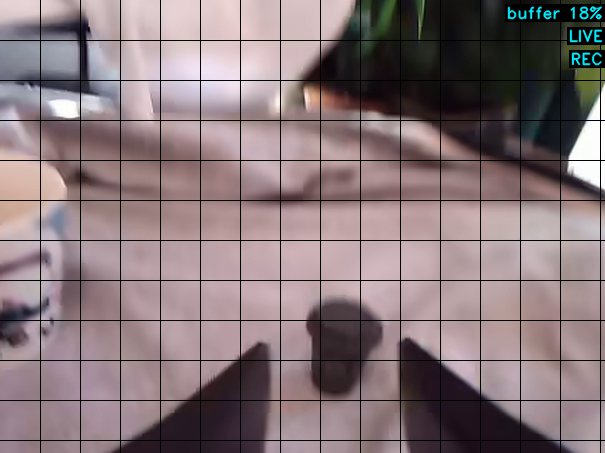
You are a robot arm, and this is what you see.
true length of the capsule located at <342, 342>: 4.5 cm.
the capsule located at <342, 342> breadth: 3.0 cm.
